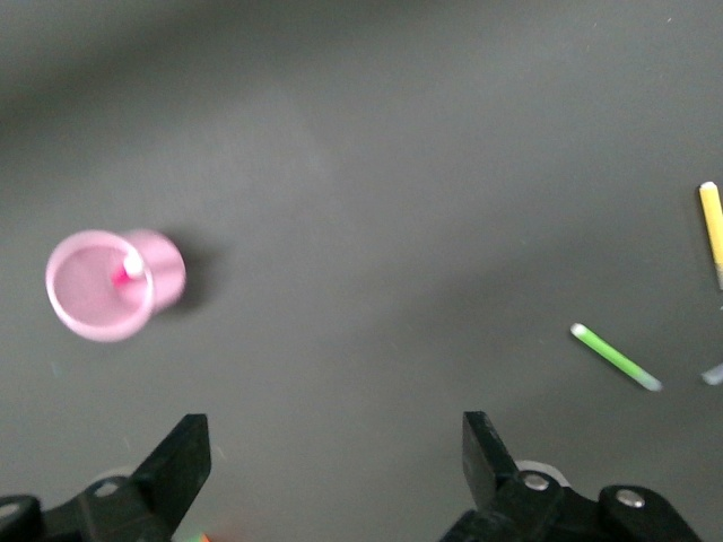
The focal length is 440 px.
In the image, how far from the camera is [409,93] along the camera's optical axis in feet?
1.53

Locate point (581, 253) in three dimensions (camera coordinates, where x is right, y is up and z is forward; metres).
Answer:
(0.251, 0.026, 0.505)

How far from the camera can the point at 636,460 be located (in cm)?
55.1

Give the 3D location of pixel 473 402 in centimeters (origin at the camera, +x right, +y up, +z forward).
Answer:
(13.1, -15.2, 52.5)

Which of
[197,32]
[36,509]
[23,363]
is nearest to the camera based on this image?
[36,509]

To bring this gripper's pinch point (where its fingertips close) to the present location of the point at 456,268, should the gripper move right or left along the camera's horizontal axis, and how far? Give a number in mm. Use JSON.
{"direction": "right", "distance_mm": 115}

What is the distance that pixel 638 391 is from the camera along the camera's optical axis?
53.6 cm

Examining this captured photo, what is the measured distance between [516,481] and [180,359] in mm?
461

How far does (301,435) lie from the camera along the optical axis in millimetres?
517

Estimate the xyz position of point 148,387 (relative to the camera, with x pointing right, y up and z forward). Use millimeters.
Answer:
(-247, -128, 497)

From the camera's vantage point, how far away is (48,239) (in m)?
0.47

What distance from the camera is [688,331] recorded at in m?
0.53

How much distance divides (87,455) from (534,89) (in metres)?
0.65

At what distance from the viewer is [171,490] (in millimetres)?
122

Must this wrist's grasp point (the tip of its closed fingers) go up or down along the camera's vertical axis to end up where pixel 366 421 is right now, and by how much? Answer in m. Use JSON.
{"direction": "down", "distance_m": 0.111}

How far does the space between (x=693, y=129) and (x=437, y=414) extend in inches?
17.28

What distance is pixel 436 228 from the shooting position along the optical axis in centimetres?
49.0

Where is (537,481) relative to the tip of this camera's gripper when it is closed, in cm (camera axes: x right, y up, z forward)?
(5.2, 1.3, -5.9)

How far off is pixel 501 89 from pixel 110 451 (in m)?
0.60

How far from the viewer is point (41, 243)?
1.524ft

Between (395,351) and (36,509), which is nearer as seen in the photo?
(36,509)

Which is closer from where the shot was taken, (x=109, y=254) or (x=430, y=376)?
(x=109, y=254)

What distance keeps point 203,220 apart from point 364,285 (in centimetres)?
18.8

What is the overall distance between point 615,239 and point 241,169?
1.412 ft

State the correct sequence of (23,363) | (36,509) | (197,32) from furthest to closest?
(23,363)
(197,32)
(36,509)

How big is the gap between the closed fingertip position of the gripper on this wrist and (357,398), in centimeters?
36.0

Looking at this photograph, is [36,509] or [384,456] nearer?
[36,509]
